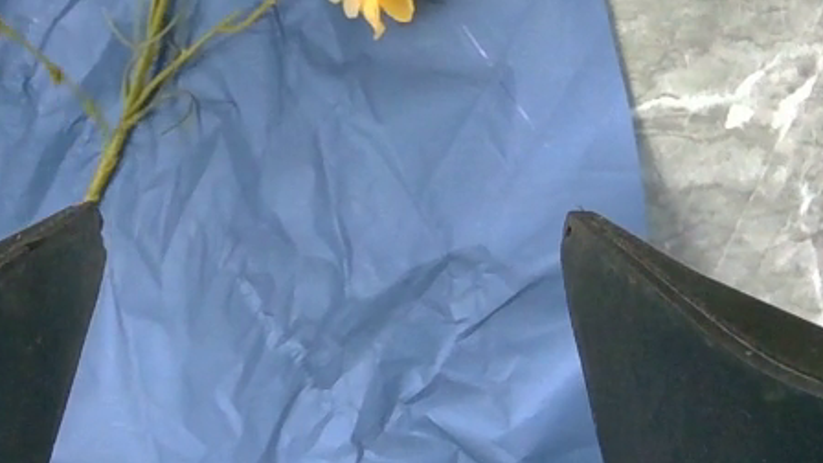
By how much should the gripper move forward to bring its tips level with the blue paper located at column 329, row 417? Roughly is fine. 4 cm.
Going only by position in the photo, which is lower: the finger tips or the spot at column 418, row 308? The spot at column 418, row 308.
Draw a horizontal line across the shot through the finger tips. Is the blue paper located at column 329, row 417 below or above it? Below.
